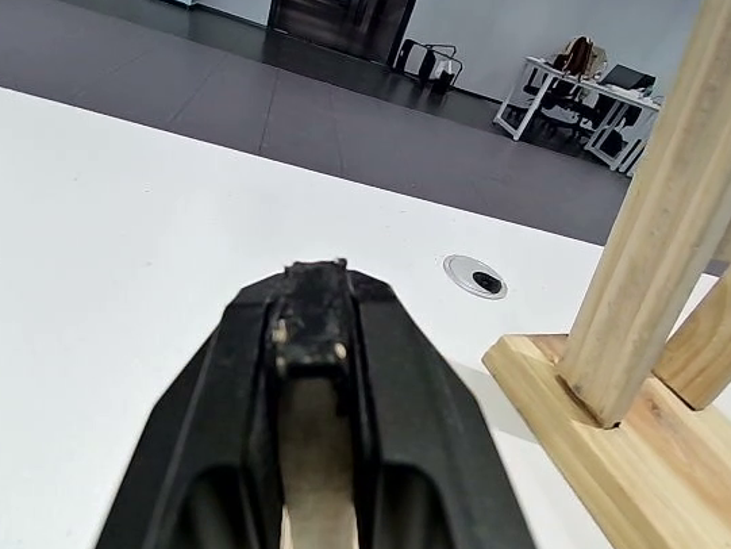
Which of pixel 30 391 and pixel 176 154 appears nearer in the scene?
pixel 30 391

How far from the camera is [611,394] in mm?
226

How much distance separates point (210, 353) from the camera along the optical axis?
0.212 feet

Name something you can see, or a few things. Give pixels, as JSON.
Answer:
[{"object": "round cable port", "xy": [473, 279]}]

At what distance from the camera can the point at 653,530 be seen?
7.63 inches

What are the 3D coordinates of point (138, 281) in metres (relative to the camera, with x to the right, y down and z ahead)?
(-0.139, 0.005, 0.244)

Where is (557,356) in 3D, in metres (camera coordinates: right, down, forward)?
(0.125, 0.053, 0.274)

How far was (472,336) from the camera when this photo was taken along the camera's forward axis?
1.034ft

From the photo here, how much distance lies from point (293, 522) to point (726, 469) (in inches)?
11.20

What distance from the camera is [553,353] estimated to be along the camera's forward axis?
0.903 ft

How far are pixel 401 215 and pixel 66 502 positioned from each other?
36.8 cm

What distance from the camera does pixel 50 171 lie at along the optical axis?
0.303 metres

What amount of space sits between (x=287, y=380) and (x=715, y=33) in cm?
20.6

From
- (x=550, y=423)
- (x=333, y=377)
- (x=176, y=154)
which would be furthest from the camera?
(x=176, y=154)

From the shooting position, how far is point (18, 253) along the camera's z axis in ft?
0.756

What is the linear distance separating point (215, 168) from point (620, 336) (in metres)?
0.355

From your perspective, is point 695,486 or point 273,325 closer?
point 273,325

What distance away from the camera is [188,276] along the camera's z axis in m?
0.263
